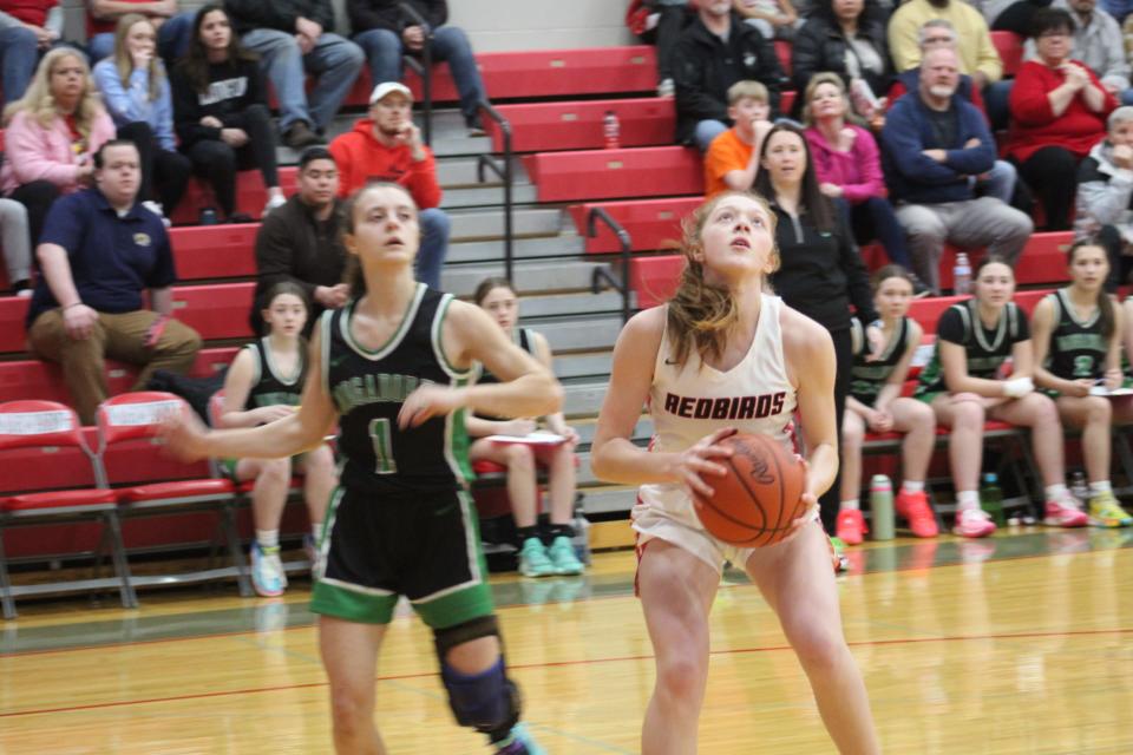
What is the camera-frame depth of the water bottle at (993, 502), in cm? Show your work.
Edge pixels: (991, 471), (997, 527)
True size across the line of sight: about 32.9 cm
Size in the image = sqrt((997 - 991)^2 + (527 - 471)^2) = 56 px
Focal length: about 3170 px
Depth = focal length * true size / size in the image = 3170 * 32.9 / 56 = 1862.4 cm
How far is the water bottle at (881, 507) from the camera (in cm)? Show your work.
Edge pixels: (880, 474), (884, 541)
True size across the line of sight: about 37.1 cm
Size in the image = sqrt((884 - 880)^2 + (541 - 474)^2) = 67 px
Depth = focal length * true size / size in the image = 3170 * 37.1 / 67 = 1755.3 cm
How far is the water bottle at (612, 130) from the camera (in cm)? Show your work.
Edge pixels: (611, 111), (612, 149)
True size across the line of sight: about 25.9 cm
Size in the image = sqrt((612 - 611)^2 + (149 - 111)^2) = 38 px
Depth = focal length * true size / size in the image = 3170 * 25.9 / 38 = 2160.6 cm
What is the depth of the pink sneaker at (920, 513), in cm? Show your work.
Edge pixels: (904, 489), (922, 538)
True size across the line of sight: about 29.2 cm
Size in the image = sqrt((922 - 904)^2 + (538 - 489)^2) = 52 px
Depth = focal length * true size / size in the image = 3170 * 29.2 / 52 = 1780.1 cm
